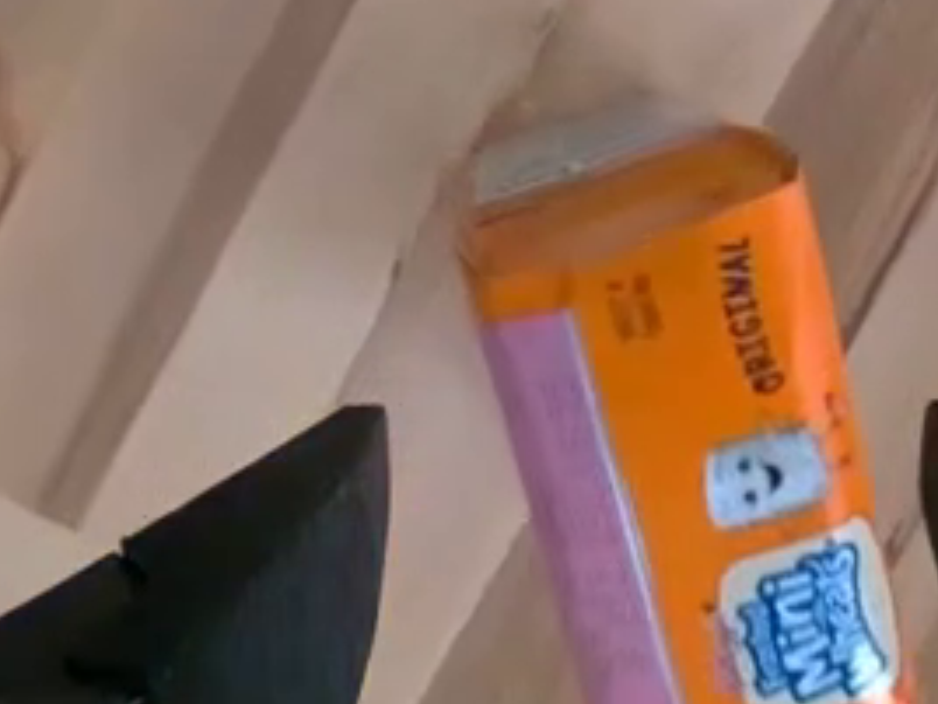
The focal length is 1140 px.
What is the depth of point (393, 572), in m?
0.262
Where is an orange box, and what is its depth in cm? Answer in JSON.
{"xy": [645, 267], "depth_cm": 12.3}
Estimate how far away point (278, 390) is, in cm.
25.3
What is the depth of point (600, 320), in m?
0.124
